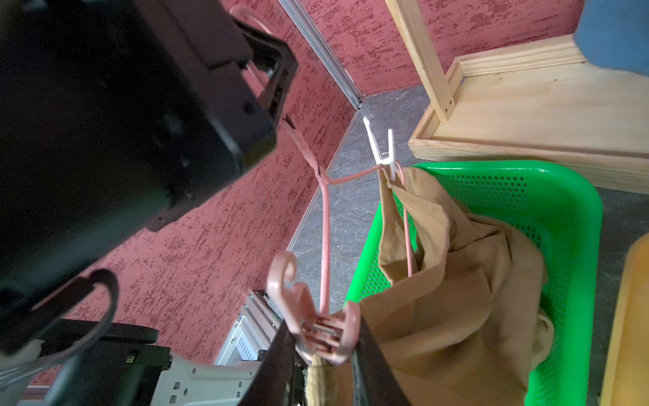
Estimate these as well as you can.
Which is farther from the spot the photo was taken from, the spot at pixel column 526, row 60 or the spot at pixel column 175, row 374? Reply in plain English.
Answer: The spot at pixel column 526, row 60, it's more distant.
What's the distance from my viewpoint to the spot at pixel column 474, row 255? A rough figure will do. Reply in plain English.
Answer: Estimated at 32 cm.
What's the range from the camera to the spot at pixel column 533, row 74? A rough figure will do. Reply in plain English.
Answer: Looks like 45 cm.
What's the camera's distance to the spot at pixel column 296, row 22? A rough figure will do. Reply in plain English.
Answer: Looks like 67 cm.
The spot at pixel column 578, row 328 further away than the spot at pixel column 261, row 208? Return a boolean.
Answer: False
